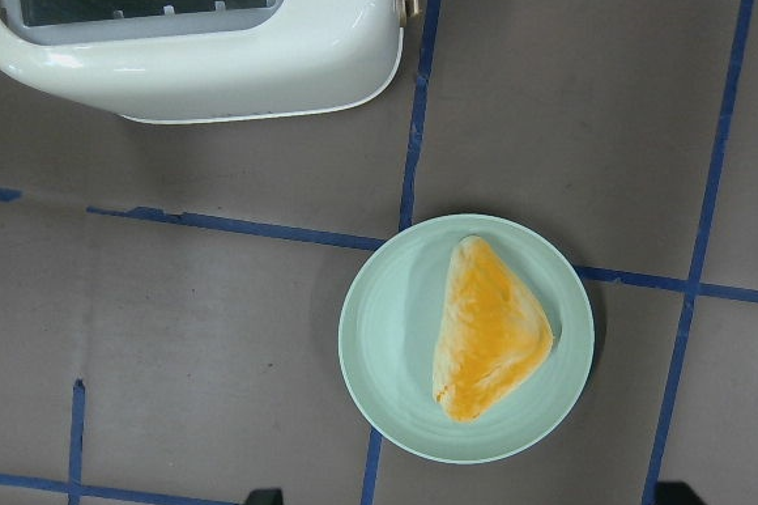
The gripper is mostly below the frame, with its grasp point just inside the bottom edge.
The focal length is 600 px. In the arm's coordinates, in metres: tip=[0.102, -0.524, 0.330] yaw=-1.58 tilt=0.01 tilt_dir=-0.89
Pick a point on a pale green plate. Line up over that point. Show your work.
Pale green plate: pixel (388, 327)
Spot straight below the gripper: (433, 316)
Gap right in the image ≈ -0.036 m
Gap up in the image ≈ -0.009 m
Image right, in the arm's axes = (cos(yaw), sin(yaw)) = (cos(-1.58), sin(-1.58)) = (-0.009, -1.000)
Image up, in the arm's axes = (-sin(yaw), cos(yaw)) = (1.000, -0.009)
Move = gap right × image right + gap up × image up = -0.036 × (-0.009, -1.000) + (-0.009) × (1.000, -0.009) = (-0.009, 0.036) m
Goal = tip + move = (0.102, -0.524) + (-0.009, 0.036) = (0.093, -0.488) m
Distance to move = √((-0.009)² + 0.036²) = 0.037 m
Lined up already (within 0.02 m)? 0.037 ≥ 0.02, so no
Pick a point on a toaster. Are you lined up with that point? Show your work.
Toaster: pixel (160, 43)
Spot straight below the gripper: (433, 316)
Gap right in the image ≈ -0.140 m
Gap up in the image ≈ 0.166 m
Image right, in the arm's axes = (cos(yaw), sin(yaw)) = (cos(-1.58), sin(-1.58)) = (-0.009, -1.000)
Image up, in the arm's axes = (-sin(yaw), cos(yaw)) = (1.000, -0.009)
Move = gap right × image right + gap up × image up = -0.140 × (-0.009, -1.000) + 0.166 × (1.000, -0.009) = (0.167, 0.139) m
Goal = tip + move = (0.102, -0.524) + (0.167, 0.139) = (0.269, -0.385) m
Distance to move = √(0.167² + 0.139²) = 0.217 m
Lined up (within 0.02 m)? 0.217 ≥ 0.02, so no
